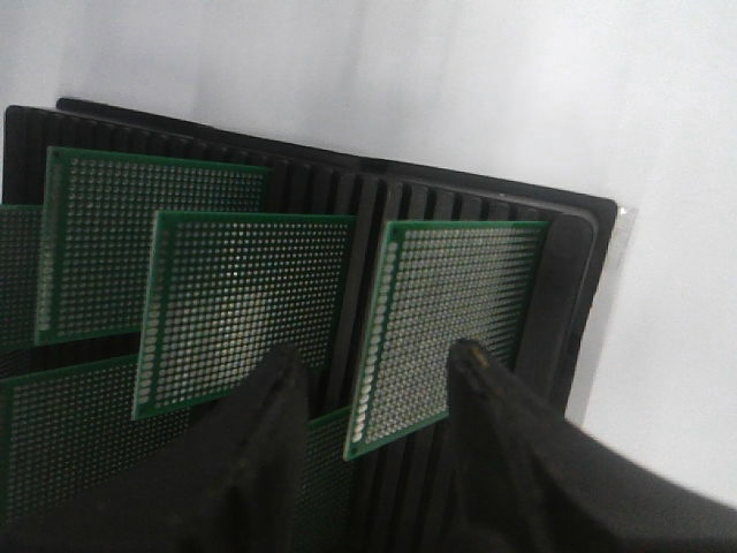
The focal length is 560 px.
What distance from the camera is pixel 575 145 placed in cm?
21.3

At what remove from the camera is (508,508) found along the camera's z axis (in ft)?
0.269

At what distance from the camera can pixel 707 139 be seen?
19.8 centimetres

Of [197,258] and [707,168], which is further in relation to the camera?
[707,168]

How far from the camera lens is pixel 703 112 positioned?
0.198 metres

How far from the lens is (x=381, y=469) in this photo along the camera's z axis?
21.0cm

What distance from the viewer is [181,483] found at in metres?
0.070

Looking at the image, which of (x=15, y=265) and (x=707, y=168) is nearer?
(x=707, y=168)

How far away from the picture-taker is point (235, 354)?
181 millimetres

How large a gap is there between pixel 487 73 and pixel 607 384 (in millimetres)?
127

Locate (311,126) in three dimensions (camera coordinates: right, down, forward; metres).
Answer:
(-0.026, -0.055, 0.251)

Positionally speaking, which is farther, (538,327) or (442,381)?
(538,327)

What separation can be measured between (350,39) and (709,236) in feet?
0.523

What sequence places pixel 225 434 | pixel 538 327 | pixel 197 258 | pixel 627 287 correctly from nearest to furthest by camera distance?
1. pixel 225 434
2. pixel 197 258
3. pixel 538 327
4. pixel 627 287

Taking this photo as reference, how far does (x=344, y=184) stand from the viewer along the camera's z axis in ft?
0.683

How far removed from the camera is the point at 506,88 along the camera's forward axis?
0.221 meters

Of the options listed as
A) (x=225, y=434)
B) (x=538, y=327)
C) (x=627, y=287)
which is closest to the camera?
(x=225, y=434)

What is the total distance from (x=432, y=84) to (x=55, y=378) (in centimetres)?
17.7

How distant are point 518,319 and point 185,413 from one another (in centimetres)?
14.2

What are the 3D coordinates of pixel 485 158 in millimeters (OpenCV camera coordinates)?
(46, -37, 224)

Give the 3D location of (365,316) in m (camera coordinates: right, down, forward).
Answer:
(-0.001, 0.024, 0.209)

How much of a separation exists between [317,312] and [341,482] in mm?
63

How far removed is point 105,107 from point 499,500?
27.4 centimetres
